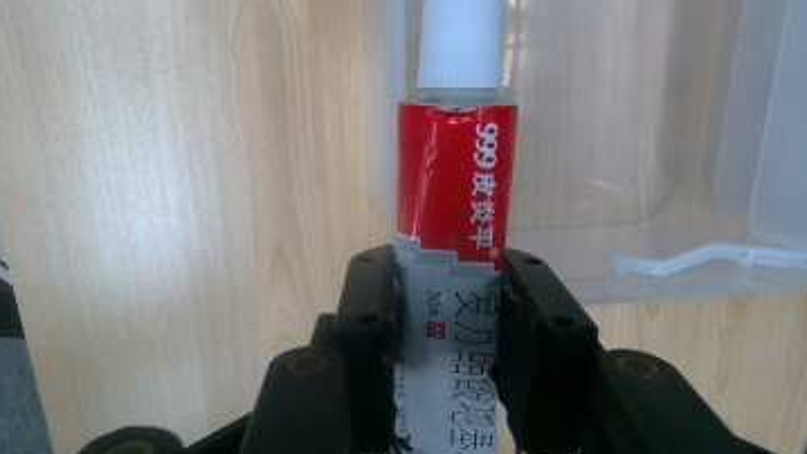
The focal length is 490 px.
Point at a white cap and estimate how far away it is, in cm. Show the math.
Position in the image: (459, 55)
Opposite edges: (421, 43), (500, 43)
Apparent size = 500 - 421 = 79 px
Physical size ~ 1.4 cm
Depth = focal length * physical size / apparent size = 490 * 1.4 / 79 = 8.7 cm
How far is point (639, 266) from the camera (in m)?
0.292
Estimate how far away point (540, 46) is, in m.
0.248
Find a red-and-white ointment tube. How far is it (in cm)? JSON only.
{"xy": [457, 115], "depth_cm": 8.2}
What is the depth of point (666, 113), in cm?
26.9
